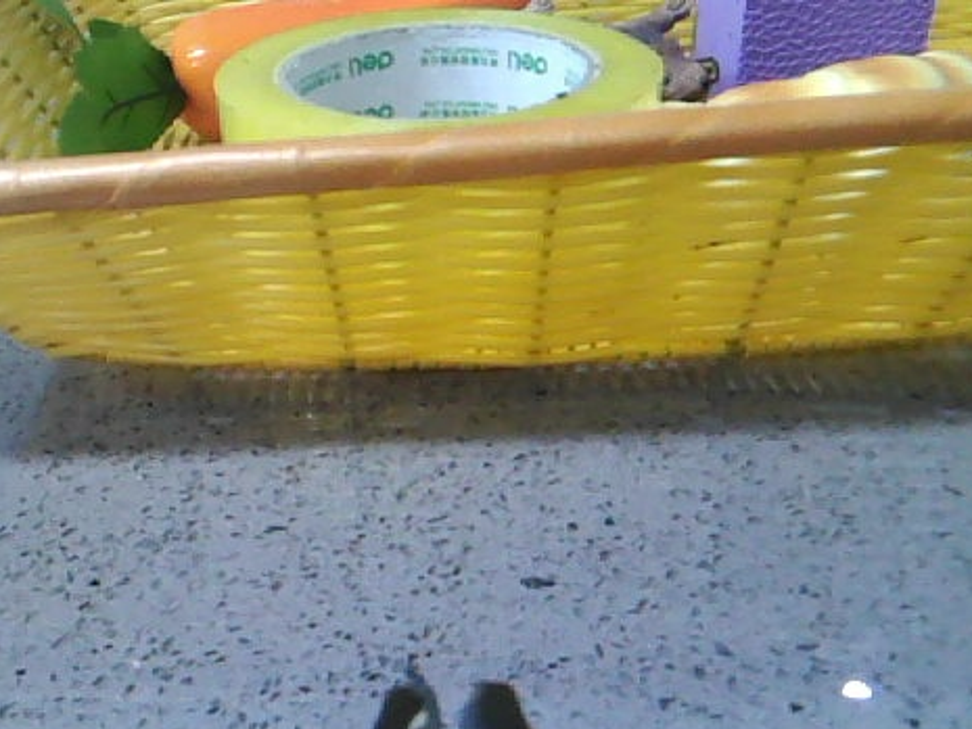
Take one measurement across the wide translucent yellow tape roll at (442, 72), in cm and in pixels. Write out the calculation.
Physical span ≈ 11.1 cm
Edge pixels: (214, 87), (649, 48)
Apparent span = √((649 - 214)² + (87 - 48)²) = 437 px
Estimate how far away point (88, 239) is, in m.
0.201
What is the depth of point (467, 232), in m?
0.200
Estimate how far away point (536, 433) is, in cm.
23.3
